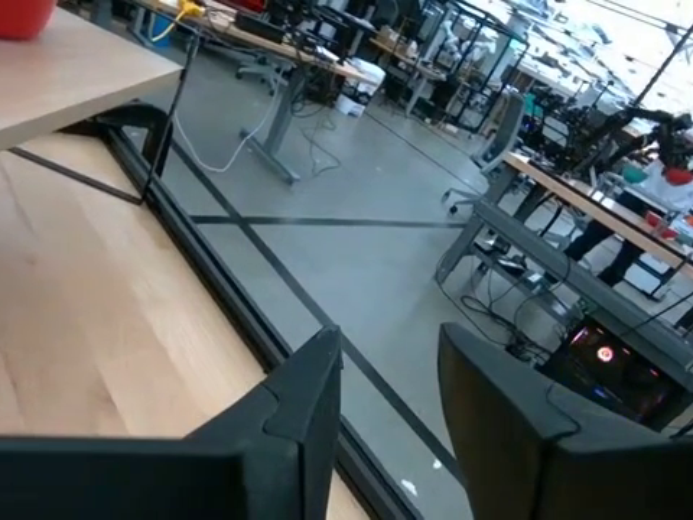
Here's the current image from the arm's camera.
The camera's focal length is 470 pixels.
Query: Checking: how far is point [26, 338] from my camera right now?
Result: 1.0 ft.
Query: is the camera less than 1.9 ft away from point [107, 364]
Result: Yes.
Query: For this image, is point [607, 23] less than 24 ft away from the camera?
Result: Yes.
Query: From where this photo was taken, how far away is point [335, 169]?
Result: 11.7 ft.
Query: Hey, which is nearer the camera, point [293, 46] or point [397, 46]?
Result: Point [293, 46].
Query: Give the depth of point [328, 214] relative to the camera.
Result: 9.3 ft.
